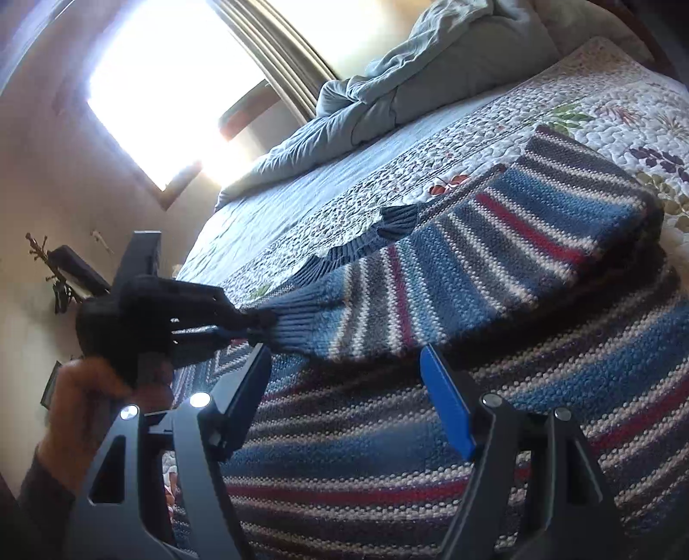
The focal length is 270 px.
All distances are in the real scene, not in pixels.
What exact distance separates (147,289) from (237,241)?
0.737 meters

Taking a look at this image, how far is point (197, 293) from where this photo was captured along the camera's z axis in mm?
169

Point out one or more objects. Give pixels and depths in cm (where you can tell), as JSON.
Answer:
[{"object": "folded-over sleeve", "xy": [495, 267]}, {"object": "sweater", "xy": [387, 430], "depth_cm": 14.4}, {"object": "bright window", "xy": [172, 86]}, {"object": "cuff", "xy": [297, 323]}]

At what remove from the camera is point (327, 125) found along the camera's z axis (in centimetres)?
71.0

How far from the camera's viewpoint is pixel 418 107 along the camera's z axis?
1.779 ft

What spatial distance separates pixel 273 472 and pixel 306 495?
4.3 centimetres

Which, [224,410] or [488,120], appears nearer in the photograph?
[224,410]

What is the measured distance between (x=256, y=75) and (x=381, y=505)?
2.120 m

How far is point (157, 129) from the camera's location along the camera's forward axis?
1455 millimetres

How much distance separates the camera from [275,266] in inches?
19.04

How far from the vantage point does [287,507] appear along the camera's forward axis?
135 millimetres

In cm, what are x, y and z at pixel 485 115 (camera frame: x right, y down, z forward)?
(24.6, -29.7, 35.2)

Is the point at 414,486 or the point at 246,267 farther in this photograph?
the point at 246,267

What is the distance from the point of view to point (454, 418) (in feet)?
0.247

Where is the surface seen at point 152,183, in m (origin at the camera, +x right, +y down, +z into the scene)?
(-1.647, -0.844, 1.684)

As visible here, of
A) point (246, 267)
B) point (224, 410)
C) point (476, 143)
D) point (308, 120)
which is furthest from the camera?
point (308, 120)

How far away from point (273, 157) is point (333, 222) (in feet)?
2.301

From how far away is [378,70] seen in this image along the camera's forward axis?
0.604m
